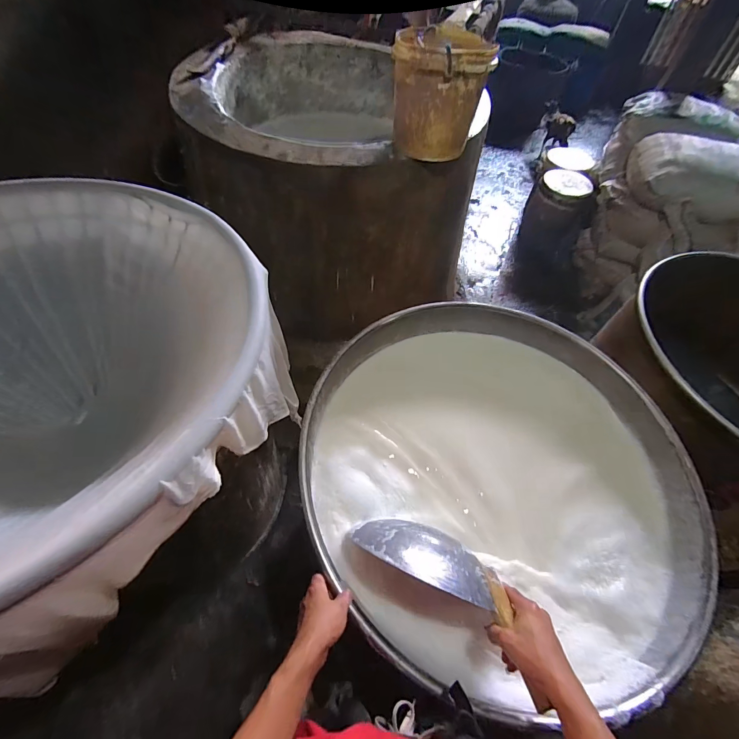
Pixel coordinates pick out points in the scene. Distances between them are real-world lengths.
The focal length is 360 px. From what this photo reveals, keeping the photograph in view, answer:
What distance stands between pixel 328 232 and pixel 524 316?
29.84 inches

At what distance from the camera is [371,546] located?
56.1 cm

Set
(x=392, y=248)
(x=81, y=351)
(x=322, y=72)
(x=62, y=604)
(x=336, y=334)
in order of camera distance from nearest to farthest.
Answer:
1. (x=62, y=604)
2. (x=81, y=351)
3. (x=392, y=248)
4. (x=336, y=334)
5. (x=322, y=72)

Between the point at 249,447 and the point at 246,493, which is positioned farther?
the point at 246,493

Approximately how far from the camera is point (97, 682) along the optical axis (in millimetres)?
1022

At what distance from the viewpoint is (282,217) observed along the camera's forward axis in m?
1.261

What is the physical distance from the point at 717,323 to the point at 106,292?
211.6cm

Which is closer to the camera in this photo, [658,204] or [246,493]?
[246,493]

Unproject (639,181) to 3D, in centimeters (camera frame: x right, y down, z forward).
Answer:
(131.4, -91.1, 175.7)

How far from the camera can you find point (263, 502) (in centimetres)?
116.1

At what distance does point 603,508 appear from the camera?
0.727 m

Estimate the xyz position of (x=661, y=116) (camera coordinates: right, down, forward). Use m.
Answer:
(1.568, -1.358, 1.938)

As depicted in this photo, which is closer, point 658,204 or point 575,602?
point 575,602

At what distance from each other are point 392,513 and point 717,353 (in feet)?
5.152

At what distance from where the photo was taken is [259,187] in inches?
47.81

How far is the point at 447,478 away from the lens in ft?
2.619

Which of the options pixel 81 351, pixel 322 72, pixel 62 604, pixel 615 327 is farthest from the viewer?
pixel 322 72

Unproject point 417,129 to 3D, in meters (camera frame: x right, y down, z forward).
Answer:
(0.138, -0.701, 1.054)

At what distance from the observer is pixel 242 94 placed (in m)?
1.665

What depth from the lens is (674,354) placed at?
5.257 feet

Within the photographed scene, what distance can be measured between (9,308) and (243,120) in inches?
55.07

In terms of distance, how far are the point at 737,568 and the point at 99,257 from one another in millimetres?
1616

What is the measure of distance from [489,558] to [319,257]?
1.115 meters
